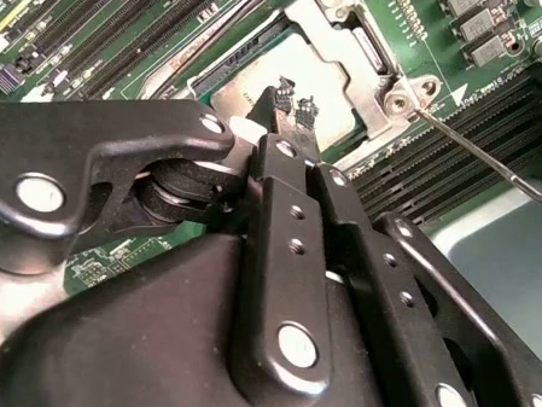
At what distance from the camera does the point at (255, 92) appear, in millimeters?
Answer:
About 166 millimeters from the camera.
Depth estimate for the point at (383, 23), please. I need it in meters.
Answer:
0.165 meters.
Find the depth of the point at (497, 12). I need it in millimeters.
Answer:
167 millimeters.
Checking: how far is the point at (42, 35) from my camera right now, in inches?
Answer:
About 6.0 inches from the camera.
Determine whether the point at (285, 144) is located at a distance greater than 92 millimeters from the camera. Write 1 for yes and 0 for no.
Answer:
1
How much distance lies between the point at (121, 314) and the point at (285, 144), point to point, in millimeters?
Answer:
Around 81 millimeters.
